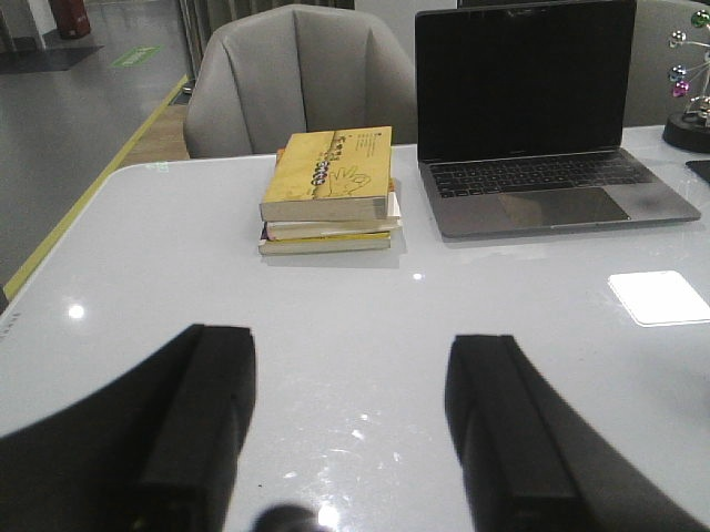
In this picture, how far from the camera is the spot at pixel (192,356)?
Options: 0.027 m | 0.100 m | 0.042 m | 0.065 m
0.100 m
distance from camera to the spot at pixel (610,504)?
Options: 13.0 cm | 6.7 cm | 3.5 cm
6.7 cm
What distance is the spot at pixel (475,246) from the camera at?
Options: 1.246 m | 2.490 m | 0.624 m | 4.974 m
0.624 m
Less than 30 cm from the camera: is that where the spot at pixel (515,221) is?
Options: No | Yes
No
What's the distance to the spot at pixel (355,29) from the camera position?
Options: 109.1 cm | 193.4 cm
109.1 cm
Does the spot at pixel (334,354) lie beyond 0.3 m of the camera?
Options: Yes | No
Yes
